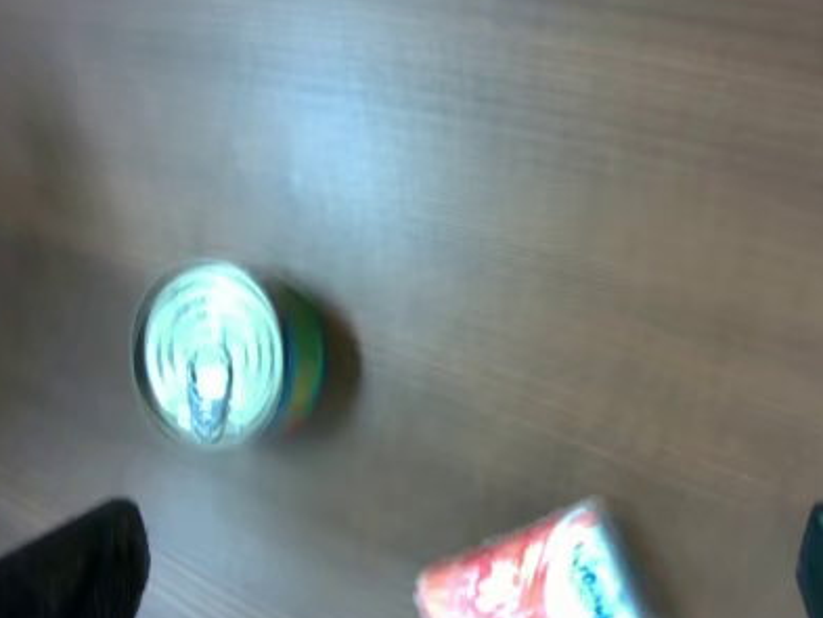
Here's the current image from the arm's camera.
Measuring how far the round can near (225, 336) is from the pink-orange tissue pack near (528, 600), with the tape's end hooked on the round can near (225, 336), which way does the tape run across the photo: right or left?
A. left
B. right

B

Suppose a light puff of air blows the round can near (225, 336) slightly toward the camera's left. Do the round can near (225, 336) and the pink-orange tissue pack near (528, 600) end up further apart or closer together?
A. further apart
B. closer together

A

